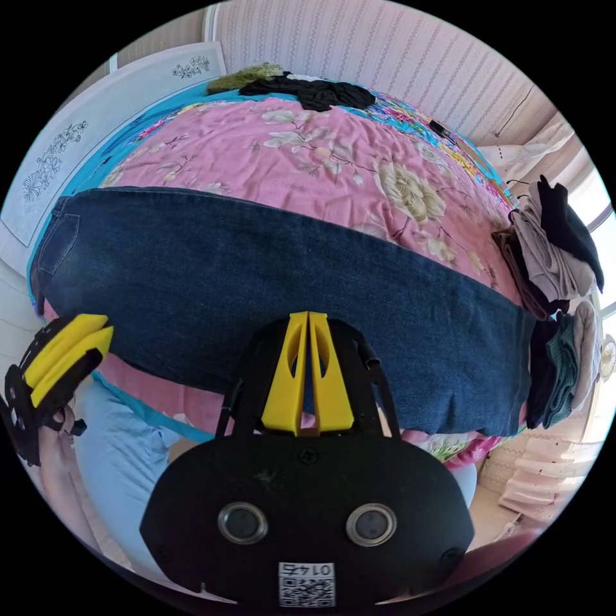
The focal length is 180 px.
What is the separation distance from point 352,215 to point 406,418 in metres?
0.27

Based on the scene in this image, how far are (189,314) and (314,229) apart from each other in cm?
16.1

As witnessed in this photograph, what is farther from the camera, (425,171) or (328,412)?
(425,171)

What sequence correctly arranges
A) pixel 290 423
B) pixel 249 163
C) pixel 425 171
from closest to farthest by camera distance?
pixel 290 423 → pixel 249 163 → pixel 425 171

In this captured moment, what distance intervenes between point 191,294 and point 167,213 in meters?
0.13

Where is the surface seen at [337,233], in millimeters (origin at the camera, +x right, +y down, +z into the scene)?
(31, -90, 187)

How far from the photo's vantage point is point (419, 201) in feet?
0.88

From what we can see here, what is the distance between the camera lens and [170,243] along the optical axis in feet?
0.55

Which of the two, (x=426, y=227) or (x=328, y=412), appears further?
(x=426, y=227)

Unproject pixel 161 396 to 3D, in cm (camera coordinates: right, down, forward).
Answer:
(-17.4, 9.5, 15.5)

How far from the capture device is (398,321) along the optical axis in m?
0.19

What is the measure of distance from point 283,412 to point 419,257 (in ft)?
0.74

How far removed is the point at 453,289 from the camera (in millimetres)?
196

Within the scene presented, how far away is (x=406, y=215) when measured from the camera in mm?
250

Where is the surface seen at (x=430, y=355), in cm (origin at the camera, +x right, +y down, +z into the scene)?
(14.6, 4.9, 18.4)

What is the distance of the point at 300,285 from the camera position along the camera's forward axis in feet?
0.59

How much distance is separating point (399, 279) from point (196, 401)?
0.27 m

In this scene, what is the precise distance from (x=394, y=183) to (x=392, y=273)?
0.781 ft

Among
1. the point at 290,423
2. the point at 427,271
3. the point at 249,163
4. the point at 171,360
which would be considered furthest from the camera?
the point at 249,163

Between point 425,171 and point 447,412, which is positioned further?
point 425,171

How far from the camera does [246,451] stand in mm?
44

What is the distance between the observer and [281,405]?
6.4 cm

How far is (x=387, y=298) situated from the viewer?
0.625 ft
